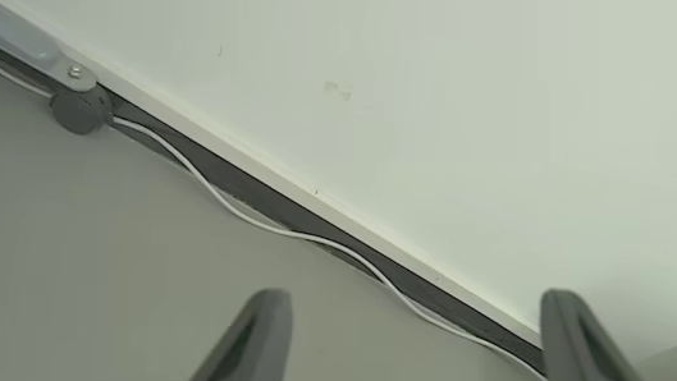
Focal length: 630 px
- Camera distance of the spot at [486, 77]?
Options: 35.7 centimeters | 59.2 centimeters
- 59.2 centimeters
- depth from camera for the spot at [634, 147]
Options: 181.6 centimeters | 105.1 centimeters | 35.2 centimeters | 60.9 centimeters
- 60.9 centimeters
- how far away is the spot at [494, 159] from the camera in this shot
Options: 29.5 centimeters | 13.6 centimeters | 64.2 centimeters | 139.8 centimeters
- 64.2 centimeters
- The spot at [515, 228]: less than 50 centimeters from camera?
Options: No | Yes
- No
